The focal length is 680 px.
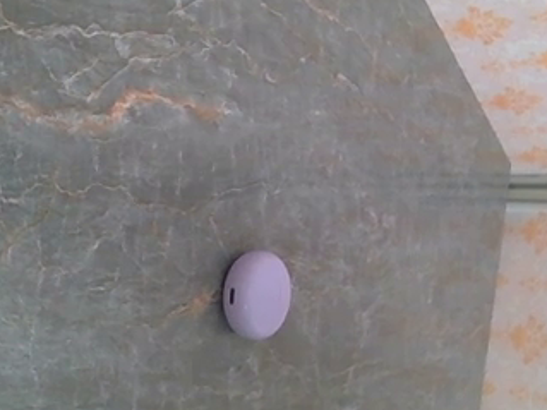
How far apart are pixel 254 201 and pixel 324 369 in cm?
14.9

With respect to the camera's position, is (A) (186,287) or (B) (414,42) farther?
(B) (414,42)

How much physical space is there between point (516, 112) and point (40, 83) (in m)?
0.639

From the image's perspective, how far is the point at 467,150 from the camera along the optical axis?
736mm

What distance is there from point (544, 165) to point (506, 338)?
0.227 m

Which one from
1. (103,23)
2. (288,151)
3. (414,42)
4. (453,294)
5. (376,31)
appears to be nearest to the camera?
(103,23)

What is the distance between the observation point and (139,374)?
0.318 meters

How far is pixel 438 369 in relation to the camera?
0.677m

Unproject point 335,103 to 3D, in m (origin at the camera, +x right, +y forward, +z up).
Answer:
(0.043, 0.478, 0.071)

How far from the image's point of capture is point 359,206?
1.689 feet

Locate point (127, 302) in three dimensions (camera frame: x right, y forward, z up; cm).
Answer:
(-6.8, 31.0, -4.5)

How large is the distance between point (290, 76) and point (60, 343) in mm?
227

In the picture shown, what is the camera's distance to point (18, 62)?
254mm

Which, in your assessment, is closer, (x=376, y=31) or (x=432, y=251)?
(x=376, y=31)

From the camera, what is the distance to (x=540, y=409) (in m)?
0.833

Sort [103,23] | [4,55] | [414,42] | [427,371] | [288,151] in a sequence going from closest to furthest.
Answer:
[4,55]
[103,23]
[288,151]
[414,42]
[427,371]

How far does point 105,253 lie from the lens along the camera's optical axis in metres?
0.297

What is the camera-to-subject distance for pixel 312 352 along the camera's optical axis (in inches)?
18.13

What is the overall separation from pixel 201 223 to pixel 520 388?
641 mm

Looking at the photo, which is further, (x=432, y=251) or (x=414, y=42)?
(x=432, y=251)

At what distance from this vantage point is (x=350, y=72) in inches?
19.59

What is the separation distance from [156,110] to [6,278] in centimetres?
11.1

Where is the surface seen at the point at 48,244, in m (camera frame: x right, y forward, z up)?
(-0.092, 0.270, -0.016)
